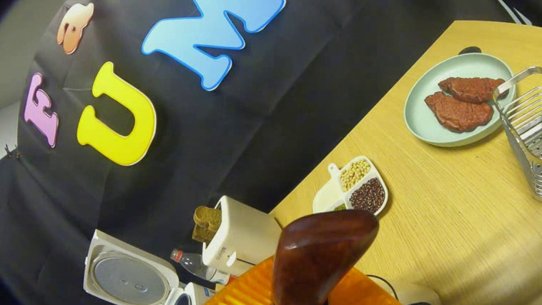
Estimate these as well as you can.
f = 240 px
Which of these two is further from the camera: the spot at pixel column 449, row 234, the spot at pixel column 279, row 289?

Looks like the spot at pixel column 449, row 234.

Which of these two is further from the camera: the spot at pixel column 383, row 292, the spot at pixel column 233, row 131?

Looks like the spot at pixel column 233, row 131.

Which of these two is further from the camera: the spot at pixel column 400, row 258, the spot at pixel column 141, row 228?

Looks like the spot at pixel column 141, row 228.

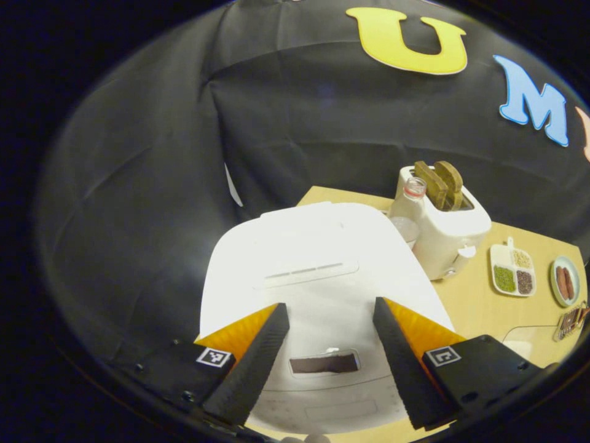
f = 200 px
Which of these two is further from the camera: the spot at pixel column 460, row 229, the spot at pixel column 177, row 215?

Looks like the spot at pixel column 177, row 215.

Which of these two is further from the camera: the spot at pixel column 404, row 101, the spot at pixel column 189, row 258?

Looks like the spot at pixel column 189, row 258.

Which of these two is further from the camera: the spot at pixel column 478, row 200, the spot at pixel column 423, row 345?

Looks like the spot at pixel column 478, row 200.

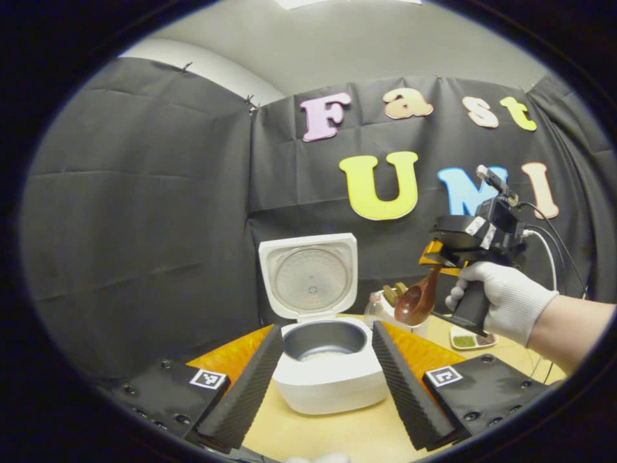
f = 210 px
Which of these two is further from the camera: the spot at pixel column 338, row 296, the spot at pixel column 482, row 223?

Looks like the spot at pixel column 338, row 296.

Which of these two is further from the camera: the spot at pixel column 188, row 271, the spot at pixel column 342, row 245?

Looks like the spot at pixel column 188, row 271.

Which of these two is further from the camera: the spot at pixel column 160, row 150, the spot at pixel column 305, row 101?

Looks like the spot at pixel column 305, row 101.

